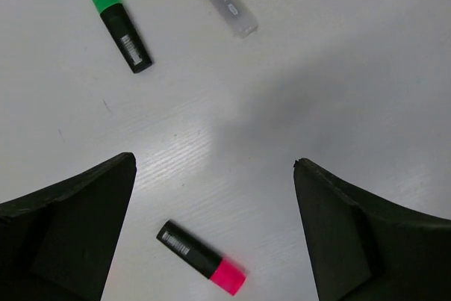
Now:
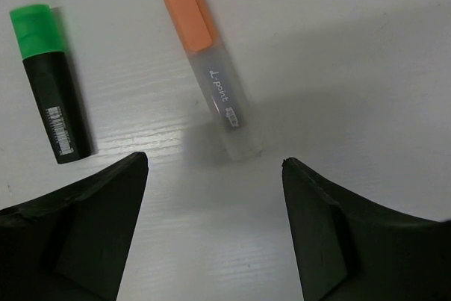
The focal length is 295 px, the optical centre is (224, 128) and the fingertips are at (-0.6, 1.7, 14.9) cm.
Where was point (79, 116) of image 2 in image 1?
[140, 42]
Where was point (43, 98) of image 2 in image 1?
[116, 31]
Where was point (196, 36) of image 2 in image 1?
out of view
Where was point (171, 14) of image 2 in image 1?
out of view
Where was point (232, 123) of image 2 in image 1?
[234, 13]
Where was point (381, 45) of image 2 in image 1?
out of view
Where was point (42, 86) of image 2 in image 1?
[114, 23]
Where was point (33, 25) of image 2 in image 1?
out of view
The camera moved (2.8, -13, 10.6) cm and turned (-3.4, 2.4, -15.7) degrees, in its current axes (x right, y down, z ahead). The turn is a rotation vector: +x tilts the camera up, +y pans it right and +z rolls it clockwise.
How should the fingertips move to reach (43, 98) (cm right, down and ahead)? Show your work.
Match in image 1: (116, 31)
Lens distortion: small
Corrected for the turn = (116, 31) rotated by (3.4, -2.4, 15.7) degrees = (133, -19)
Shift in y = -19 - 98 = -117 px
Pixels from centre = -19 - 128 = -147 px
Depth = (focal length · move down - pixels from centre · move ahead) / shift = (295 · (-13) - (-147) · 10.6) / (-117) = (-3835 - (-1558.2)) / (-117) = -2276.8 / (-117) = 19.5 cm
Right of the camera = (x - centre x) · depth / focal length = (43 - 224) · 19.5 / 295 = -12.0 cm
Down from the camera = (y - centre y) · depth / focal length = (98 - 128) · 19.5 / 295 = -2.0 cm
From the fingertips = (right, down, depth) - fingertips = (-12.0, -2.0, 19.5) - (-0.6, 1.7, 14.9) = (-11.4, -3.7, 4.6) cm
Between the fingers? no
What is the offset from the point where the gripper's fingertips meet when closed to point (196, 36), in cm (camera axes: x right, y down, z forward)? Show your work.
Match in image 1: out of view, so can't triangulate
Depth by eye ≈ 18.5 cm
Right of the camera = (x - centre x) · depth / focal length = (196 - 224) · 18.5 / 295 = -1.8 cm
Down from the camera = (y - centre y) · depth / focal length = (36 - 128) · 18.5 / 295 = -5.8 cm
From the fingertips = (right, down, depth) - fingertips = (-1.8, -5.8, 18.5) - (-0.6, 1.7, 14.9) = (-1.2, -7.5, 3.6) cm
Between the fingers? no
